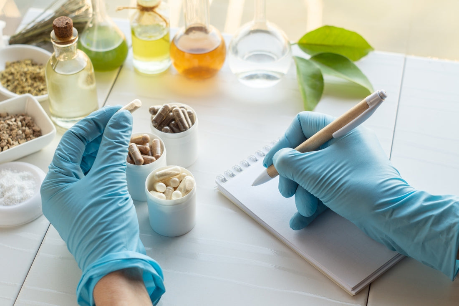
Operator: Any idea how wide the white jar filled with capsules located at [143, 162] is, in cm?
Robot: Around 3.6 centimeters
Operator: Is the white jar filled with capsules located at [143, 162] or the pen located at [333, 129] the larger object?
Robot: The pen
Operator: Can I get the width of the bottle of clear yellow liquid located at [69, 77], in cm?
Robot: Around 4.8 centimeters
